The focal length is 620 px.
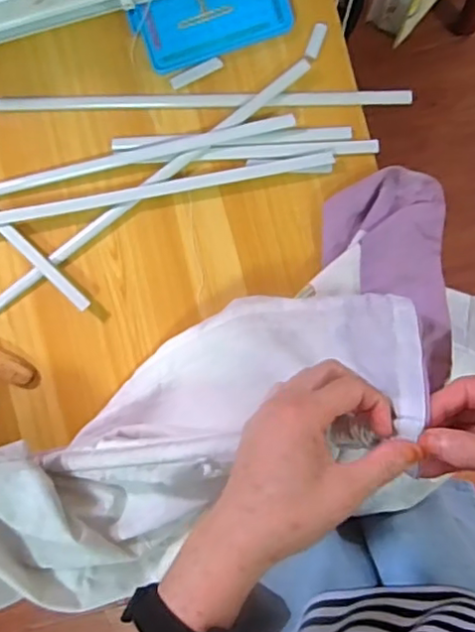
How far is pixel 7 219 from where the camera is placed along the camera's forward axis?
0.631 m

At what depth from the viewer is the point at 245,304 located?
22.86 inches

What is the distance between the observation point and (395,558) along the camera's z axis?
2.026ft

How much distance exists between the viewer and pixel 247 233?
626 millimetres

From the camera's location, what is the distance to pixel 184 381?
58.9 centimetres

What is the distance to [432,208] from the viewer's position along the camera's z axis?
1.965 ft

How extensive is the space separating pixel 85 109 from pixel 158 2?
0.128m

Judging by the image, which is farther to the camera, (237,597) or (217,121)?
(217,121)

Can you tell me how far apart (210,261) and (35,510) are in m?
0.283

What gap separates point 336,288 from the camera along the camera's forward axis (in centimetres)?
60.0

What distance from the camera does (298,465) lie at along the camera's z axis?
37.2 centimetres

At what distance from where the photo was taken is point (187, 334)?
1.932 ft

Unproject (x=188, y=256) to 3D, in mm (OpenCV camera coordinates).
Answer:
(-50, -60, 628)

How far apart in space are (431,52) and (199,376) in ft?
3.514

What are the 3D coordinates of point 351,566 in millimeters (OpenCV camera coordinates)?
(110, 243, 616)

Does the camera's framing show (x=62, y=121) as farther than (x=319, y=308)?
Yes

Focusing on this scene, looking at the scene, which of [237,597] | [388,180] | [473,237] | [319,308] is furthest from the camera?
[473,237]

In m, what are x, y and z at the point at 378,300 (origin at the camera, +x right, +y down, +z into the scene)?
(0.123, -0.014, 0.547)

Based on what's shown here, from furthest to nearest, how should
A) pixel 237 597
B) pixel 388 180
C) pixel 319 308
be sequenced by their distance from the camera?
pixel 388 180 > pixel 319 308 > pixel 237 597

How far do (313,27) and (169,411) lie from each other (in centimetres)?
40.1

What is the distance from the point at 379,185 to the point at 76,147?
308mm

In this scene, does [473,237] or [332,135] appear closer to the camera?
[332,135]

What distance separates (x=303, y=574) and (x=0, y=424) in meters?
0.335
